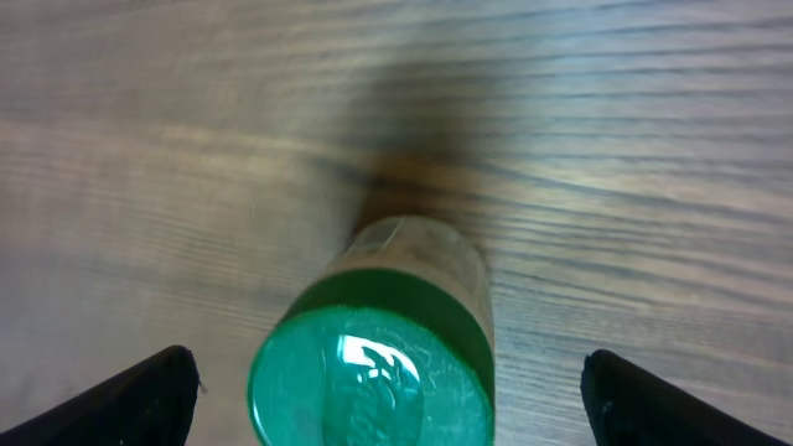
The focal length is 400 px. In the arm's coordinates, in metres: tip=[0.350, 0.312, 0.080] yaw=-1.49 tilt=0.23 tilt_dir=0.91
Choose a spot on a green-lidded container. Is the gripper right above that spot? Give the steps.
Green-lidded container: pixel (373, 367)
Where the gripper would land: (392, 368)
Gap right in the image: about -0.004 m
Gap up in the image: about 0.003 m
Image right, in the arm's axes = (cos(yaw), sin(yaw)) = (cos(-1.49), sin(-1.49)) = (0.081, -0.997)
Image up, in the arm's axes = (-sin(yaw), cos(yaw)) = (0.997, 0.081)
Move = gap right * image right + gap up * image up = -0.004 * (0.081, -0.997) + 0.003 * (0.997, 0.081) = (0.003, 0.004) m
Target = tip + move = (0.350, 0.312) + (0.003, 0.004) = (0.353, 0.316) m
Distance to move = sqrt(0.003^2 + 0.004^2) = 0.005 m
Lined up (within 0.02 m)? 0.005 < 0.02, so yes
